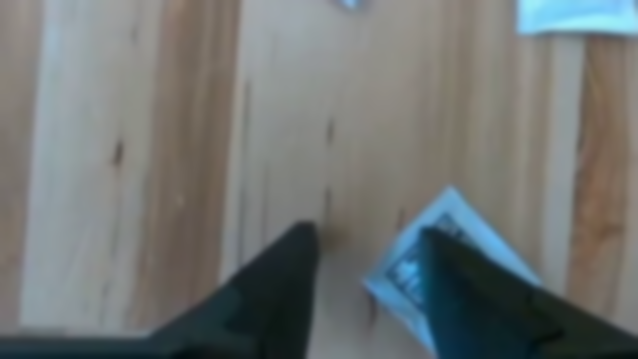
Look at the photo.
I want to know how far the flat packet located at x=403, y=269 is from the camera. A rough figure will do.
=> 5 inches or so.
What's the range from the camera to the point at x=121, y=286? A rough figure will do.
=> Around 4 inches.
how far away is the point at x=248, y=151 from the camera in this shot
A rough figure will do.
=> Depth: 4 inches.
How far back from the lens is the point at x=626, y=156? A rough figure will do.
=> 5 inches, roughly.
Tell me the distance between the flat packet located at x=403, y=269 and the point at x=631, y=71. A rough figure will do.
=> I get 3 inches.
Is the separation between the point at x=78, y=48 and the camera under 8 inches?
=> yes
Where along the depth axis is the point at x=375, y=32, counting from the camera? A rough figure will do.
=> Estimated at 5 inches.
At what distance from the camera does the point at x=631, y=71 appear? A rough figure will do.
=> Roughly 5 inches.
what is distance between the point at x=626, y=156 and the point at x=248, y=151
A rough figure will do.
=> Estimated: 4 inches.
